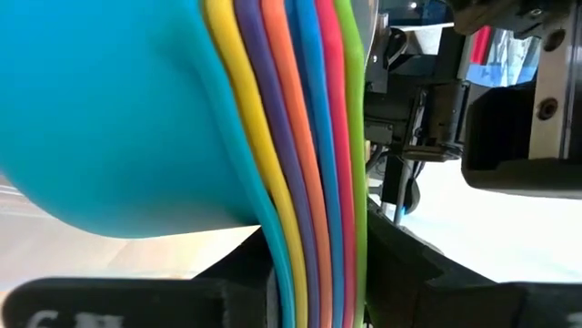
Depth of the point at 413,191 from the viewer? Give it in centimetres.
The point at 413,191 sits about 85.4 cm away.
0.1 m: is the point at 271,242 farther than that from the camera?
Nope
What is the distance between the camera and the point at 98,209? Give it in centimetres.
Depth: 8.2 cm.
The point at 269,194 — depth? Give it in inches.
It's roughly 2.8 in from the lens.
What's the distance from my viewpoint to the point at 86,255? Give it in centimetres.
About 11.5 cm from the camera.
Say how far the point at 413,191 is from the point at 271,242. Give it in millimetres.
My estimate is 860 mm.
